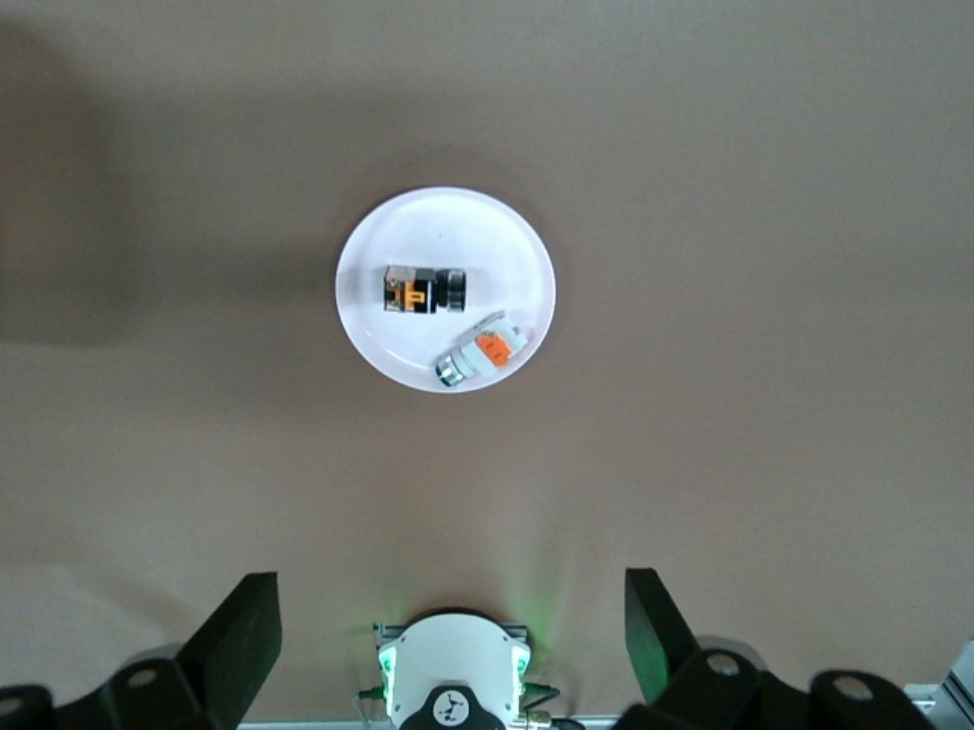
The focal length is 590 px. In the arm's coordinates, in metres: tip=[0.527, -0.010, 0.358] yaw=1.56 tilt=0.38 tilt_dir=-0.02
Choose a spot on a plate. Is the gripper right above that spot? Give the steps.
Plate: pixel (431, 227)
Where the gripper would land: (472, 230)
Offset right in the image: about -0.033 m
Offset up in the image: about 0.004 m
Image right, in the arm's axes = (cos(yaw), sin(yaw)) = (cos(1.56), sin(1.56)) = (0.011, 1.000)
Image up, in the arm's axes = (-sin(yaw), cos(yaw)) = (-1.000, 0.011)
Move = offset right * image right + offset up * image up = -0.033 * (0.011, 1.000) + 0.004 * (-1.000, 0.011) = (-0.004, -0.033) m
New position = tip + move = (0.527, -0.010) + (-0.004, -0.033) = (0.523, -0.043) m
Length of the move = sqrt((-0.004)^2 + (-0.033)^2) = 0.033 m
Lined up (within 0.02 m)? 0.033 >= 0.02, so no
